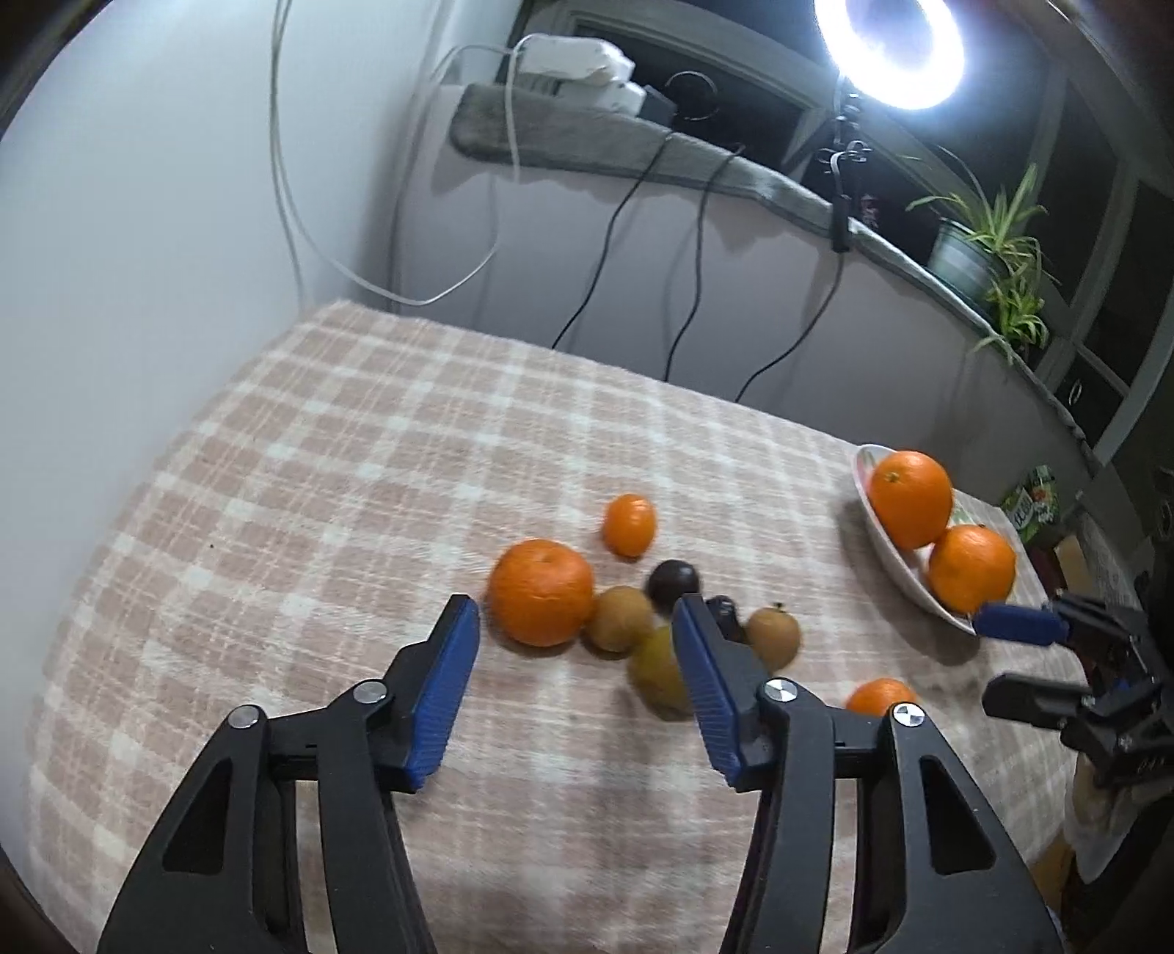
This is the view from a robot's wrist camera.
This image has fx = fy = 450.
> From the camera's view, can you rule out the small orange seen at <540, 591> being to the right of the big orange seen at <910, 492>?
Yes.
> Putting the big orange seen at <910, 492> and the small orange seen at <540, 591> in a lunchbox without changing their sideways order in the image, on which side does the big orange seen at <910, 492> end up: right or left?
Right.
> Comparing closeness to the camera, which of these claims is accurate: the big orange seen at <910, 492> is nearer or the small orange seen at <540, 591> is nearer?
The small orange is nearer.
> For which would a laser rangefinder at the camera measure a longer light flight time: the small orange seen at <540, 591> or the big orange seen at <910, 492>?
The big orange.
